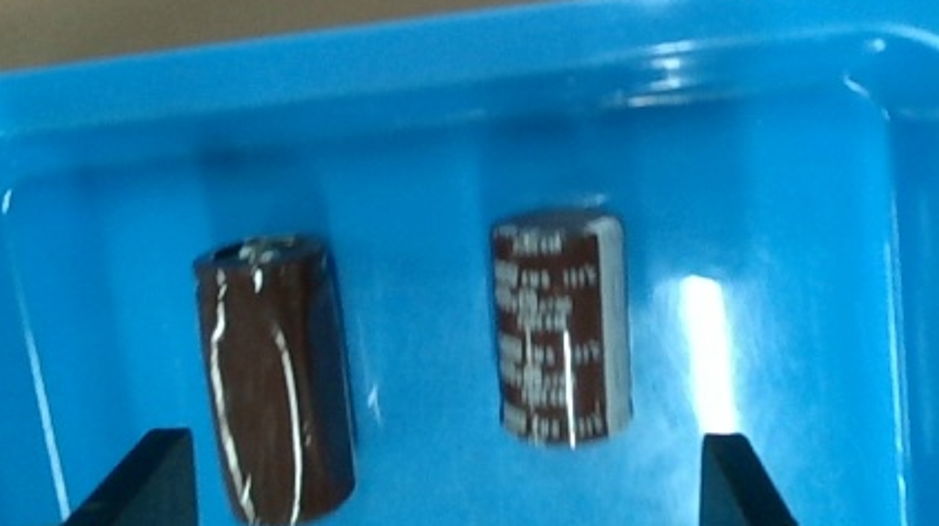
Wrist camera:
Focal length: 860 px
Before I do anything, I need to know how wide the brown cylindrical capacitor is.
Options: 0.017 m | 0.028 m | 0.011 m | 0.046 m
0.028 m
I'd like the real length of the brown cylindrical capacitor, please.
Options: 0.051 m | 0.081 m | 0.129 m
0.051 m
